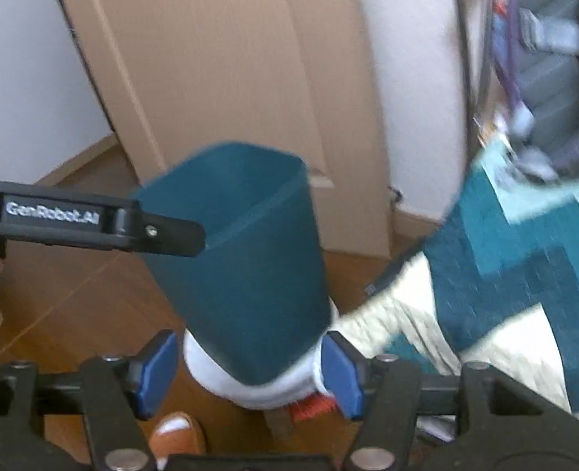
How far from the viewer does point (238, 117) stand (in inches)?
37.26

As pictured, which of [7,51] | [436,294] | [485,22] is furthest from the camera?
[7,51]

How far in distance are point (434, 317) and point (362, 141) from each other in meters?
0.533

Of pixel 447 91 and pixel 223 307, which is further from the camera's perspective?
pixel 447 91

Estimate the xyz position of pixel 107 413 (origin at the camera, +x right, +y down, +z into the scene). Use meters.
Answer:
(-0.033, 0.033, 0.067)

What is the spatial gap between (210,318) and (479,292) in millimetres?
319

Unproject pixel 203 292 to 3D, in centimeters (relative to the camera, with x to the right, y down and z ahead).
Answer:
(-9.9, 6.6, 47.0)

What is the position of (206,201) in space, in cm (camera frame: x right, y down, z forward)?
(-13.3, -5.6, 66.2)

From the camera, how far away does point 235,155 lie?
63.9 centimetres

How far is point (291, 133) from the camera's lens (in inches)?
35.97

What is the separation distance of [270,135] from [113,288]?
0.670 meters

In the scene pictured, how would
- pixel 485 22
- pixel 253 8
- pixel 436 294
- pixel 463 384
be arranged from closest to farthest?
pixel 463 384 → pixel 436 294 → pixel 485 22 → pixel 253 8

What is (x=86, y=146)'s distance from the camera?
2.164 meters

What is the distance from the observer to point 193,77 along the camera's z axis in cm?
92.1

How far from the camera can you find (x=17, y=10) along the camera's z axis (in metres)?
1.601

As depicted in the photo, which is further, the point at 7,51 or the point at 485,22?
the point at 7,51

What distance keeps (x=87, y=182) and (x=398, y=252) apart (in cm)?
159.8

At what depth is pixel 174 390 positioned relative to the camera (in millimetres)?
848

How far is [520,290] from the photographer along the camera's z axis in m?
0.378

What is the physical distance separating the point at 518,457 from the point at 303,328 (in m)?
0.550

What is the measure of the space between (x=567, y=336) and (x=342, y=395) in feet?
1.097

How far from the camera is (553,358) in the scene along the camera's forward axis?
311mm
